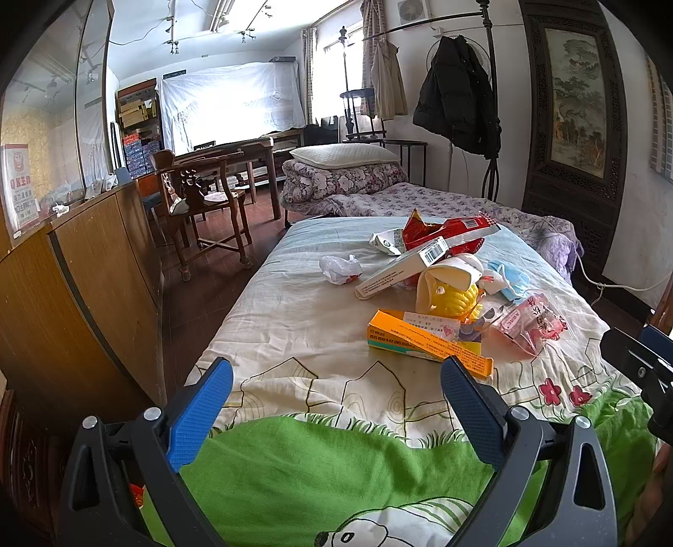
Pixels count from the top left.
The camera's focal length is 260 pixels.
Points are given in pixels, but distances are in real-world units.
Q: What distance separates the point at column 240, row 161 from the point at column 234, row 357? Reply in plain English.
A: Straight-line distance, the point at column 240, row 161 to the point at column 234, row 357: 208.1 cm.
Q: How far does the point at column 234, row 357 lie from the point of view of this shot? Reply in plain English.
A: The z-distance from the camera to the point at column 234, row 357 is 21.2 cm.
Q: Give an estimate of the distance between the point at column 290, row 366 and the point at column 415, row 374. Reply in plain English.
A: Between the point at column 290, row 366 and the point at column 415, row 374, the distance is 10.0 cm.
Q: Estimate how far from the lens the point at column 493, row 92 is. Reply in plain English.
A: Measured from the camera, the point at column 493, row 92 is 95.1 cm away.
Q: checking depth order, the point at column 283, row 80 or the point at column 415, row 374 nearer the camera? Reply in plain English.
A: Between the point at column 415, row 374 and the point at column 283, row 80, the nearer to the camera turns out to be the point at column 415, row 374.
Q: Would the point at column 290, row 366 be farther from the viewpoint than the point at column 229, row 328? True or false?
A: false
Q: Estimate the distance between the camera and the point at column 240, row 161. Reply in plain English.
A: From where the picture was taken, the point at column 240, row 161 is about 183.9 cm away.
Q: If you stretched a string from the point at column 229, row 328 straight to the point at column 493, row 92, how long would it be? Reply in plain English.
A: As the crow flies, the point at column 229, row 328 to the point at column 493, row 92 is 165.7 cm.
